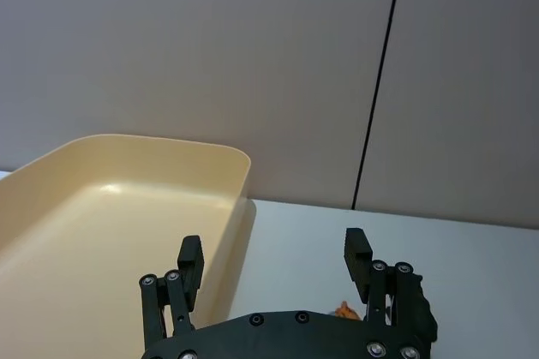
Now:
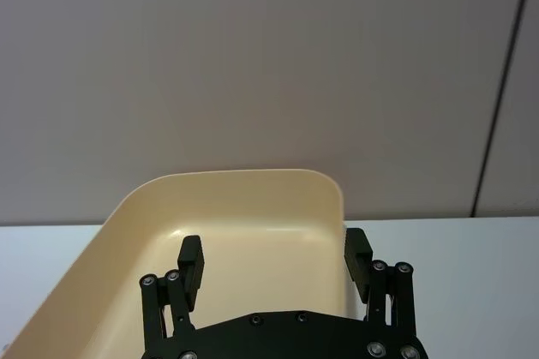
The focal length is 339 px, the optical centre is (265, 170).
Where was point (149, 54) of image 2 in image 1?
[120, 25]
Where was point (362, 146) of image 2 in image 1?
[273, 134]
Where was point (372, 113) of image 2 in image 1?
[282, 107]
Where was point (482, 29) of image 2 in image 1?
[358, 58]
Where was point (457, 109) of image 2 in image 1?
[342, 115]
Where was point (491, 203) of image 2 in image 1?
[365, 200]
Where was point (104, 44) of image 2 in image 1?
[84, 9]
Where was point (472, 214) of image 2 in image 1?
[353, 207]
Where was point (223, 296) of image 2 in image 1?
[136, 236]
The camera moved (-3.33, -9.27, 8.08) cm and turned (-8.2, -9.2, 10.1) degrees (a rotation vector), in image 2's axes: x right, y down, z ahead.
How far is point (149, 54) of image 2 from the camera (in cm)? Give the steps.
Same point in image 1: (120, 25)
Lens distortion: small
Without the rotation = (120, 25) rotated by (8.2, 9.2, -10.1) degrees = (146, -1)
Shift in y = -1 − 54 = -55 px
Pixels from centre = -1 − 170 = -171 px
Depth = (focal length × move down − pixels from centre × move ahead) ÷ shift = (339 × (-9.27) − (-171) × 8.08) ÷ (-55) = (-3142.53 − (-1381.68)) ÷ (-55) = -1760.85 ÷ (-55) = 32.0 cm
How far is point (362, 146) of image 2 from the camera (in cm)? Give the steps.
Same point in image 1: (273, 134)
Lens distortion: small
Without the rotation = (273, 134) rotated by (8.2, 9.2, -10.1) degrees = (318, 77)
Shift in y = 77 − 146 = -69 px
Pixels from centre = 77 − 170 = -93 px
Depth = (focal length × move down − pixels from centre × move ahead) ÷ shift = (339 × (-9.27) − (-93) × 8.08) ÷ (-69) = (-3142.53 − (-751.44)) ÷ (-69) = -2391.09 ÷ (-69) = 34.7 cm
